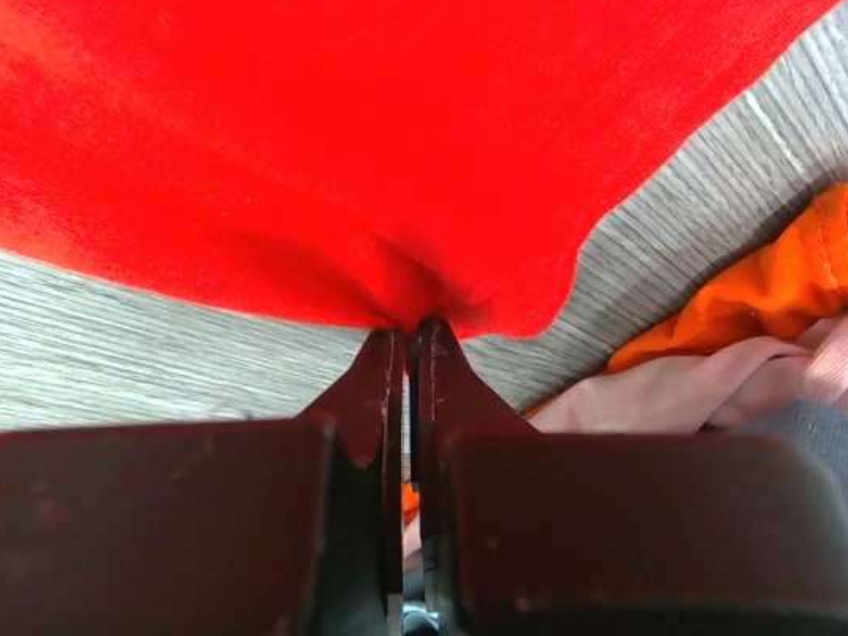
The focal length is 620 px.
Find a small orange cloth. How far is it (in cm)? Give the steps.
Pixel: (831, 259)
Opposite edges: (745, 259), (801, 333)
Span in pixels = sqrt((801 - 745)^2 + (333 - 259)^2) = 93 px
Actual span ≈ 2.3 cm
Depth = focal length * actual span / span in pixels = 620 * 2.3 / 93 = 15.3 cm
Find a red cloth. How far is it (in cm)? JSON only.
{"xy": [314, 97], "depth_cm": 10.1}
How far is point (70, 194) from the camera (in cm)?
10.2
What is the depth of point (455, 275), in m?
0.137
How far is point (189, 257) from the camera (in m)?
0.118
